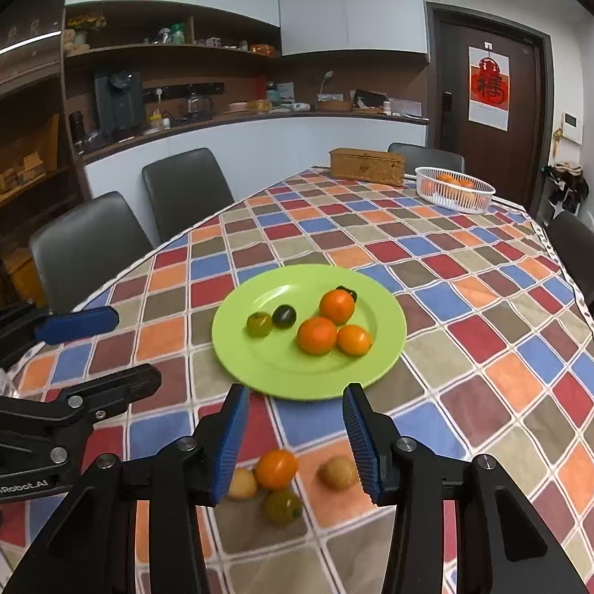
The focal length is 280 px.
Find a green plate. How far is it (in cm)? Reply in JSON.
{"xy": [246, 366], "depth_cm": 27.3}
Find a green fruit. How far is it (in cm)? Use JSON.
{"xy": [258, 323], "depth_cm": 30.4}
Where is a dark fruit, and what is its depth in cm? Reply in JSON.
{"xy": [283, 316], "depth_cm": 31.6}
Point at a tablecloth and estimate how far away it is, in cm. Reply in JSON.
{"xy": [497, 293], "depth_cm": 36.9}
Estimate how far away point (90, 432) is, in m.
0.088
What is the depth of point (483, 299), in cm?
35.8
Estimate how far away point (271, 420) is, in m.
0.243
